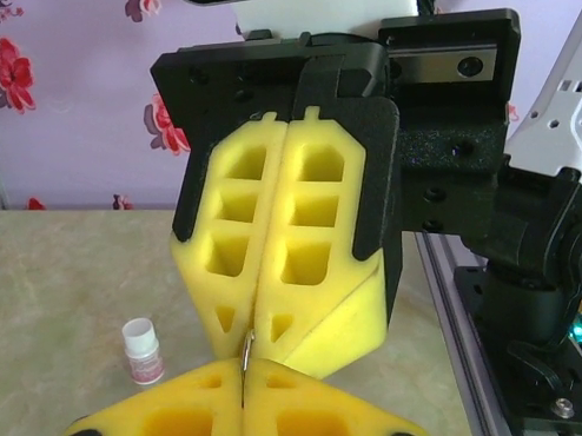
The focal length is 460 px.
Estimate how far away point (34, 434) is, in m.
0.36
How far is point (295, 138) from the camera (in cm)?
11.2
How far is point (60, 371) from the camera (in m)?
0.42
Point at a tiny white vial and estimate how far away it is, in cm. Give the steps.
Location: (141, 344)
Opposite edges: (126, 355), (158, 347)
Span in pixels = √((158 - 126)² + (355 - 347)²) = 33 px
Real span ≈ 2.7 cm
Depth = focal length · real span / span in pixels = 460 · 2.7 / 33 = 37.6 cm
